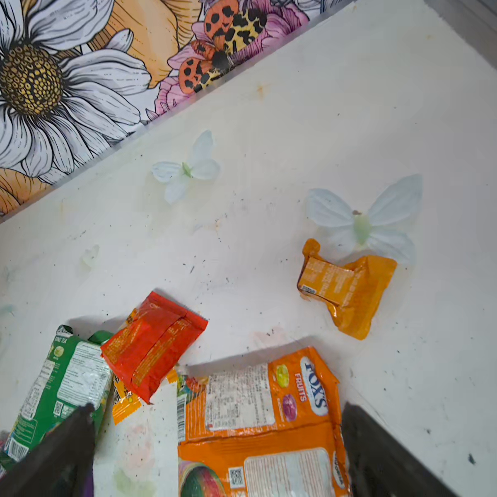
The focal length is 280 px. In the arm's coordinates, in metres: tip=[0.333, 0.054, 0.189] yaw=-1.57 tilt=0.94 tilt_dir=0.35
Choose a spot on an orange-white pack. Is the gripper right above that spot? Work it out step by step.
Orange-white pack: at (259, 416)
Spot straight below the gripper: (294, 401)
Offset right in the image ≈ -0.029 m
Offset up in the image ≈ -0.010 m
Image right, in the arm's axes = (cos(yaw), sin(yaw)) = (cos(-1.57), sin(-1.57)) = (0.001, -1.000)
Image up, in the arm's axes = (-sin(yaw), cos(yaw)) = (1.000, 0.001)
Move = offset right * image right + offset up * image up = -0.029 * (0.001, -1.000) + (-0.010) * (1.000, 0.001) = (-0.010, 0.029) m
Goal = tip + move = (0.333, 0.054) + (-0.010, 0.029) = (0.323, 0.083) m
Distance to move = sqrt((-0.010)^2 + 0.029^2) = 0.031 m
Lined up (within 0.02 m)? 0.031 >= 0.02, so no
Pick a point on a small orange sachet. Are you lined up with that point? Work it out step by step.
Small orange sachet: at (350, 287)
Spot straight below the gripper: (294, 401)
Offset right in the image ≈ 0.055 m
Offset up in the image ≈ 0.087 m
Image right, in the arm's axes = (cos(yaw), sin(yaw)) = (cos(-1.57), sin(-1.57)) = (0.001, -1.000)
Image up, in the arm's axes = (-sin(yaw), cos(yaw)) = (1.000, 0.001)
Move = offset right * image right + offset up * image up = 0.055 * (0.001, -1.000) + 0.087 * (1.000, 0.001) = (0.087, -0.055) m
Goal = tip + move = (0.333, 0.054) + (0.087, -0.055) = (0.420, -0.001) m
Distance to move = sqrt(0.087^2 + (-0.055)^2) = 0.103 m
Lined up (within 0.02 m)? 0.103 >= 0.02, so no
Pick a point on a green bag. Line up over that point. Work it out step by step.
Green bag: at (73, 380)
Spot straight below the gripper: (294, 401)
Offset right in the image ≈ -0.232 m
Offset up in the image ≈ 0.018 m
Image right, in the arm's axes = (cos(yaw), sin(yaw)) = (cos(-1.57), sin(-1.57)) = (0.001, -1.000)
Image up, in the arm's axes = (-sin(yaw), cos(yaw)) = (1.000, 0.001)
Move = offset right * image right + offset up * image up = -0.232 * (0.001, -1.000) + 0.018 * (1.000, 0.001) = (0.018, 0.232) m
Goal = tip + move = (0.333, 0.054) + (0.018, 0.232) = (0.351, 0.286) m
Distance to move = sqrt(0.018^2 + 0.232^2) = 0.233 m
Already lined up (within 0.02 m)? 0.233 >= 0.02, so no
